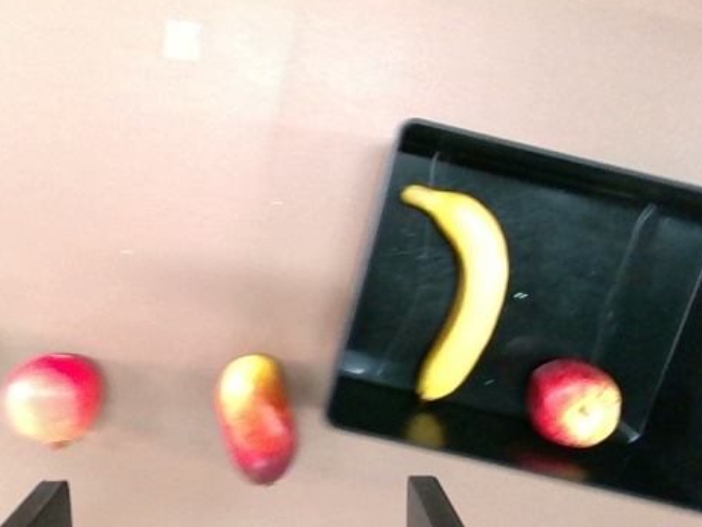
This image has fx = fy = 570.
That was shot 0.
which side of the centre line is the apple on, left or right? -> Right.
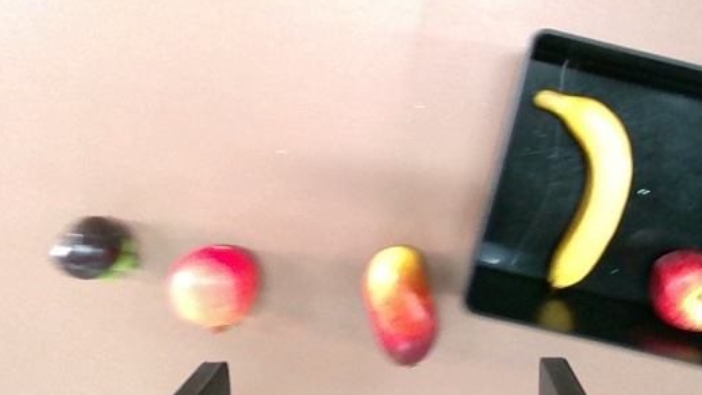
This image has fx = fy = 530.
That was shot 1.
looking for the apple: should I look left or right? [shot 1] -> Right.
